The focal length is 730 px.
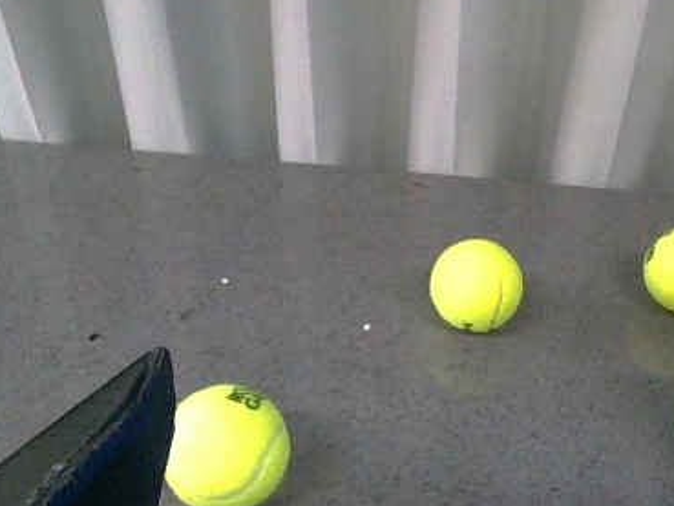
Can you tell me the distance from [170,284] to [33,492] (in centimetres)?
51.3

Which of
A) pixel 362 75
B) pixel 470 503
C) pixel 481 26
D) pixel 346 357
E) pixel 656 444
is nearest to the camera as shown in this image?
pixel 470 503

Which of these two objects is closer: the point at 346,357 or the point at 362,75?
the point at 346,357

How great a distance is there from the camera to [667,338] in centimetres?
52.6

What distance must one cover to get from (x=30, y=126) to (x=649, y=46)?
618 mm

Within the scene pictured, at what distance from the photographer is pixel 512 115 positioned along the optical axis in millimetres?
704

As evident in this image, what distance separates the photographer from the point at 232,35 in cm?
70.4

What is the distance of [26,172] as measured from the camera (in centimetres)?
72.5

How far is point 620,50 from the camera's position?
24.97 inches

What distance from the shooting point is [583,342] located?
0.521 m

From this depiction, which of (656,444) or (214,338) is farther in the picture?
(214,338)

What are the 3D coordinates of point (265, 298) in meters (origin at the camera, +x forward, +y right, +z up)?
(0.562, -0.053, -0.034)

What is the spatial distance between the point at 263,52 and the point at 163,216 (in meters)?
0.186

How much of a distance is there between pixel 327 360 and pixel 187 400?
131mm

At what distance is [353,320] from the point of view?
542 mm

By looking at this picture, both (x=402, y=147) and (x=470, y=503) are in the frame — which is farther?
(x=402, y=147)

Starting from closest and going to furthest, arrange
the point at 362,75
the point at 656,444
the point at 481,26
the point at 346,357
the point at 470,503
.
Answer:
the point at 470,503 < the point at 656,444 < the point at 346,357 < the point at 481,26 < the point at 362,75

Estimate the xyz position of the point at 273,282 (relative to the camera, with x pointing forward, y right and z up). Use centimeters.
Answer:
(58.0, -4.9, -2.2)

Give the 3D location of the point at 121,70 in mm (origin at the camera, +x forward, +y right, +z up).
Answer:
(729, -210, 180)

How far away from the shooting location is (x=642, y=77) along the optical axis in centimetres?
65.0

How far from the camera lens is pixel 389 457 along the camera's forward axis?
436 mm

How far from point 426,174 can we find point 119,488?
26.25 inches

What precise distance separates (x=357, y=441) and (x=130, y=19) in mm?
459
